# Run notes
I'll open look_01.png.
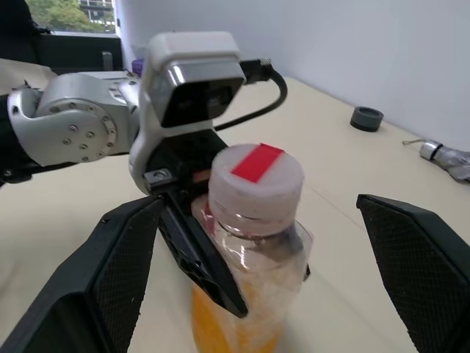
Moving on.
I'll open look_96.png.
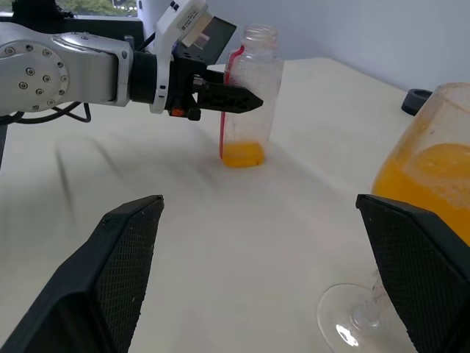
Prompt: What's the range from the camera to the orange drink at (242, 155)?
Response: It's about 14.5 in away.

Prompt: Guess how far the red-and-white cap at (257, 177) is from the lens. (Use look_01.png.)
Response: Close to 4.6 in.

